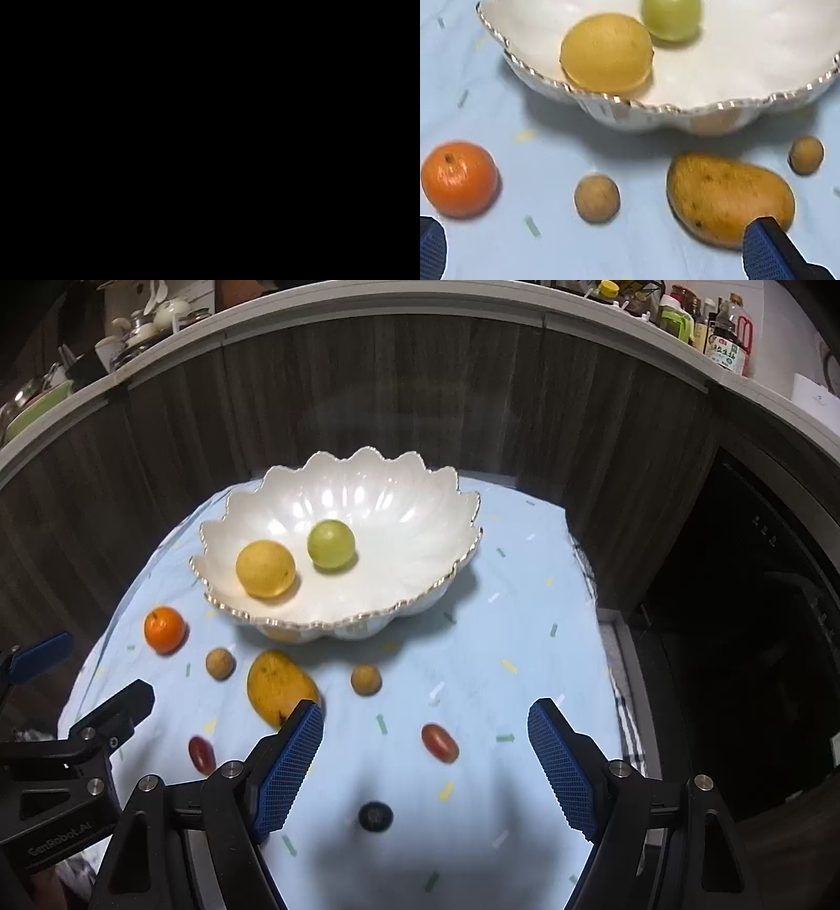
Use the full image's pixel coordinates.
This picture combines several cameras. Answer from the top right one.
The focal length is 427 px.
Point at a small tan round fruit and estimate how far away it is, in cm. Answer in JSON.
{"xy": [597, 199], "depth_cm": 23.1}
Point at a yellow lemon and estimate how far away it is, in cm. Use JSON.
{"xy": [606, 53], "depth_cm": 25.9}
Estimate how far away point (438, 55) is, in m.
0.351
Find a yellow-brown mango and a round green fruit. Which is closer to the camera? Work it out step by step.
Yellow-brown mango: pixel (729, 201), depth ≈ 20.5 cm
Round green fruit: pixel (670, 8), depth ≈ 30.3 cm
Comparison: 20.5 < 30.3
Closer to the camera: yellow-brown mango
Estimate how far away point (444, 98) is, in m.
0.316
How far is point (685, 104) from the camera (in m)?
0.283
